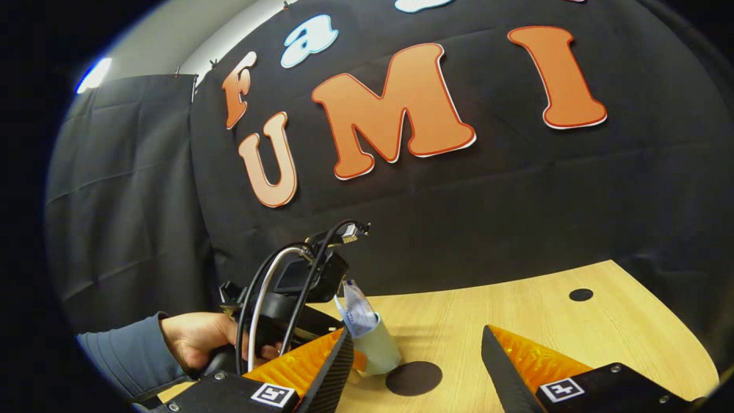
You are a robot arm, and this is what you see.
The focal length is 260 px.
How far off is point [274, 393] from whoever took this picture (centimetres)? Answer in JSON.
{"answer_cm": 6.4}
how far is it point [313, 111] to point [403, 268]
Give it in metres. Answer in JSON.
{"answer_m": 0.544}
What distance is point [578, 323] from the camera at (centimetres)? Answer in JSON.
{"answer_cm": 25.5}
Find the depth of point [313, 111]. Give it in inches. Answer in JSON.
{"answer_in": 25.5}
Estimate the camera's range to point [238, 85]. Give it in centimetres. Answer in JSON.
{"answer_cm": 83.7}
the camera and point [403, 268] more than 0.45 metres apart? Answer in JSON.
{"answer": true}
